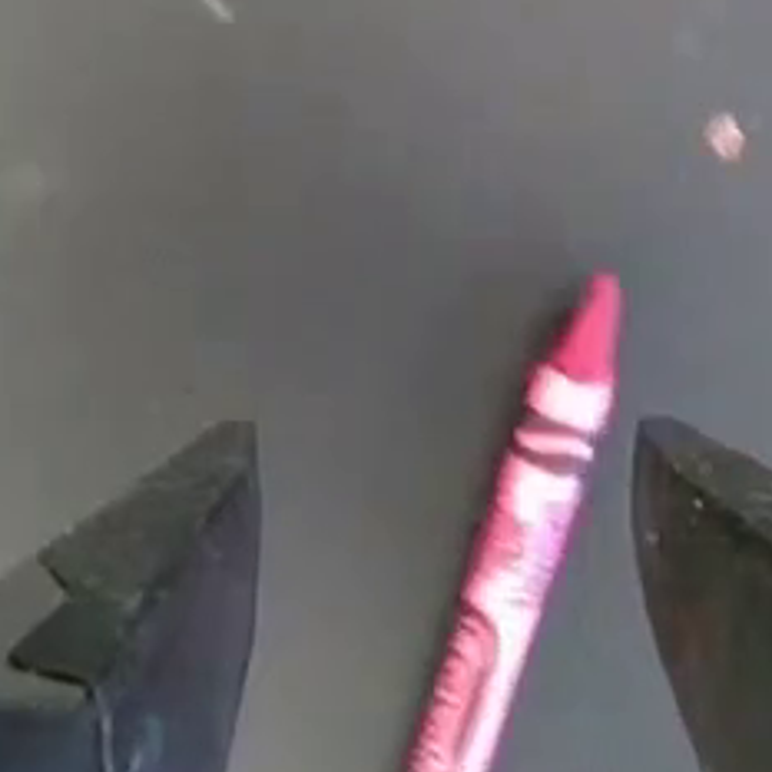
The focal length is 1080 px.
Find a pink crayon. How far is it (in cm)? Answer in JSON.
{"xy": [505, 574], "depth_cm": 13.2}
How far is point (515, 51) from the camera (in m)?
0.12
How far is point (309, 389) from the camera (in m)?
0.13
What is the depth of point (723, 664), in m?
0.08
